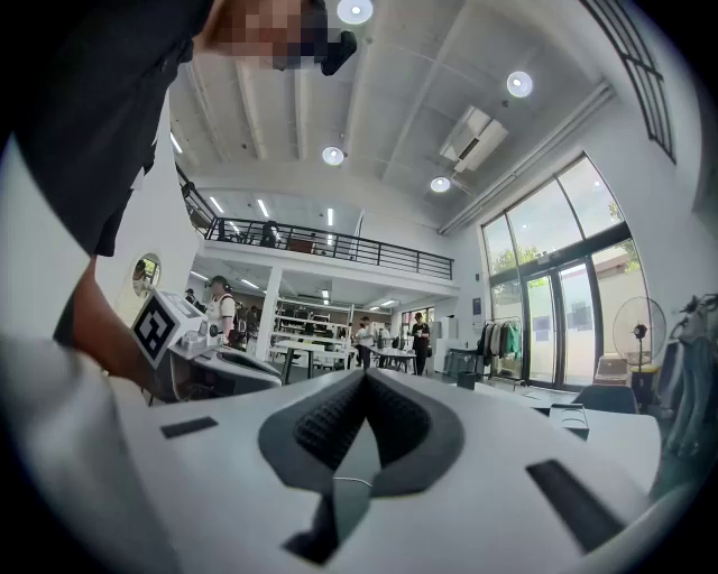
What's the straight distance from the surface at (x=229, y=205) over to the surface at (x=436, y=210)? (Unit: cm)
929.3 centimetres

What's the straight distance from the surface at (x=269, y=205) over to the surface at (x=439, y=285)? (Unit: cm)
745.2 centimetres

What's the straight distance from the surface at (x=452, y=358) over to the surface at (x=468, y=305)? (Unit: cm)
158.9 centimetres

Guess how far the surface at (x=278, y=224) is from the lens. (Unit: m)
4.681 metres

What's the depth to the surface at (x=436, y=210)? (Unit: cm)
578.1 centimetres

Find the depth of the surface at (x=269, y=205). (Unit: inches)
254.0 inches

